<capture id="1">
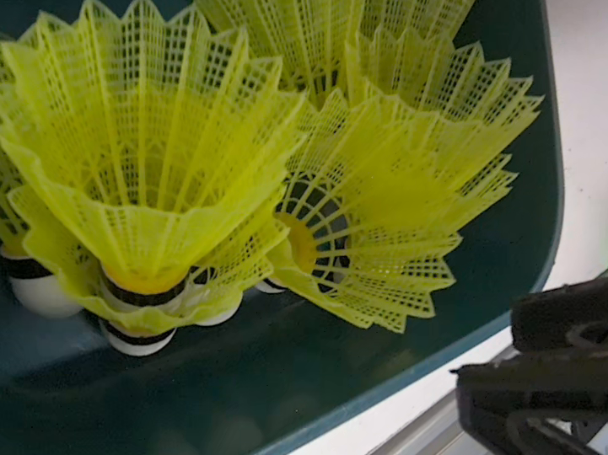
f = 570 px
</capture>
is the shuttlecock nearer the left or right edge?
left

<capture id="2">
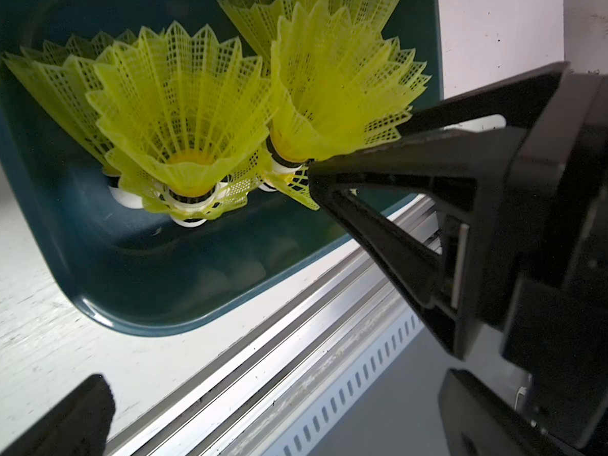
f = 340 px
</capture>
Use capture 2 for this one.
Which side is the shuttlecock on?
left

